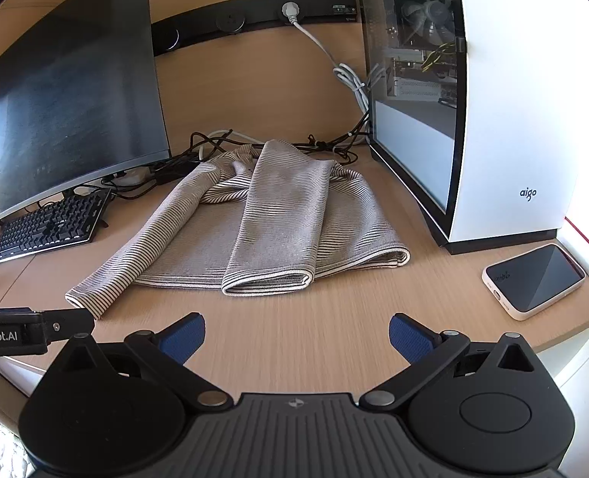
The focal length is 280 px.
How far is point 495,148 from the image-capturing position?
0.21 meters

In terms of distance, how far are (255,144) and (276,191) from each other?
0.21 metres

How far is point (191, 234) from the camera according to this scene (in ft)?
1.20

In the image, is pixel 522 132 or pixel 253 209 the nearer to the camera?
pixel 522 132

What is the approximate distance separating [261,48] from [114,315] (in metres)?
0.54

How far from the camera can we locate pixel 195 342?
0.371 feet

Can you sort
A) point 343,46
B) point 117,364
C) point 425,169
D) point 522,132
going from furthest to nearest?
point 343,46 → point 425,169 → point 522,132 → point 117,364

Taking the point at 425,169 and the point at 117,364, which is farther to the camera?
the point at 425,169

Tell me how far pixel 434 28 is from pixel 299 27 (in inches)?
12.08

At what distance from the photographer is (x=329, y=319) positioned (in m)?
0.24

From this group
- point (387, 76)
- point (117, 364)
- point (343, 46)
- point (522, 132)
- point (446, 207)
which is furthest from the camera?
point (343, 46)

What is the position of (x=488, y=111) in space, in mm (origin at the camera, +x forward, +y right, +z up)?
(190, 169, 115)

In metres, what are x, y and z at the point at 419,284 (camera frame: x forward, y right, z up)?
(0.254, 0.120, -0.043)

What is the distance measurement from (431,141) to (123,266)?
0.38 m

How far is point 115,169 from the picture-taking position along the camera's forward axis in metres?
0.43

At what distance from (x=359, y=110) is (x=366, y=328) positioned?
496 mm

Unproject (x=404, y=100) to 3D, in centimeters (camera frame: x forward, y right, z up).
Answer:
(34.8, 15.3, 19.6)

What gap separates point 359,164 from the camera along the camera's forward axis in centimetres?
50.9

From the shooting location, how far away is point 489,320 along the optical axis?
0.20 meters

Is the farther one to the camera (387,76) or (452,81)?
(387,76)

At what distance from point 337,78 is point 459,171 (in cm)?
40.9

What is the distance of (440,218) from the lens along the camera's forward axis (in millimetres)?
282

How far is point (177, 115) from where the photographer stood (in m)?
0.57
